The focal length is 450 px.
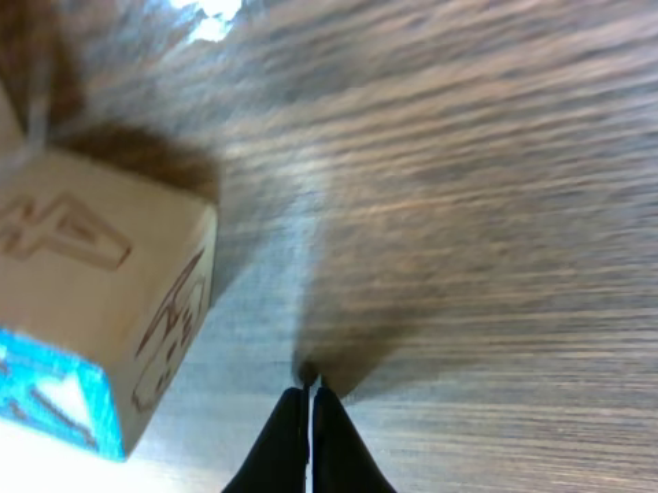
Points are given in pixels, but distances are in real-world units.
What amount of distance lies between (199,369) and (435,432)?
5.4 centimetres

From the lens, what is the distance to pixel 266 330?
85 mm

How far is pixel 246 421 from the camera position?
114mm

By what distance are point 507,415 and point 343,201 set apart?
0.056 meters

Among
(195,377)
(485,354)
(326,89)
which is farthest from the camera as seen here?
(195,377)

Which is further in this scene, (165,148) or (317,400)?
(317,400)

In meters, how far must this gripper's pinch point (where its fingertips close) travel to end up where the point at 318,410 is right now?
0.016

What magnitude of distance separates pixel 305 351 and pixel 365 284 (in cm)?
2.4

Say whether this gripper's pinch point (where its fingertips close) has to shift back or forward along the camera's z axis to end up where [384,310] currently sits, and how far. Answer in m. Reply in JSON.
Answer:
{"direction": "back", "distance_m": 0.021}

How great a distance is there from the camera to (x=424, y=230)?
0.203 ft

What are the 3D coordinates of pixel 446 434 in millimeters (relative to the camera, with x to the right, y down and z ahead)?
(25, 40, 96)

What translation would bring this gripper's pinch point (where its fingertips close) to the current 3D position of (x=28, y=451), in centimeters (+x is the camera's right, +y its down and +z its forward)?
(-12.3, 5.2, 8.6)

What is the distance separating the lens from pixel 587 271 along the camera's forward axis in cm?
6.1

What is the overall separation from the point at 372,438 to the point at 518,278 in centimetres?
6.0

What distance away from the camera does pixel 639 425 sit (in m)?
0.079

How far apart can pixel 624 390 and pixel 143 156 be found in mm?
85

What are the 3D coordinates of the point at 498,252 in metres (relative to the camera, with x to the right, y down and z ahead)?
(0.023, 0.001, 0.062)

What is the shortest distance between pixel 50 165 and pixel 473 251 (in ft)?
0.205

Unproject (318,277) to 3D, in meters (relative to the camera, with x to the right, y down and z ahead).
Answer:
(-0.002, 0.005, 0.072)

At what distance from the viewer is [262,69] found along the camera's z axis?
52 millimetres

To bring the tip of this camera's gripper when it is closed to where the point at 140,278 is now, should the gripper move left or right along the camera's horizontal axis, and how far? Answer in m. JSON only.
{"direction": "left", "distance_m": 0.019}

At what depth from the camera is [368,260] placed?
0.068m

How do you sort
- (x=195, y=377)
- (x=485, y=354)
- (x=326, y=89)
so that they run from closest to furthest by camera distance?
(x=326, y=89) < (x=485, y=354) < (x=195, y=377)

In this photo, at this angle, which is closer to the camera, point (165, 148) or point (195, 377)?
point (165, 148)

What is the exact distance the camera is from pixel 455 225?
6.0cm

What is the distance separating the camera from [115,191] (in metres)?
0.063
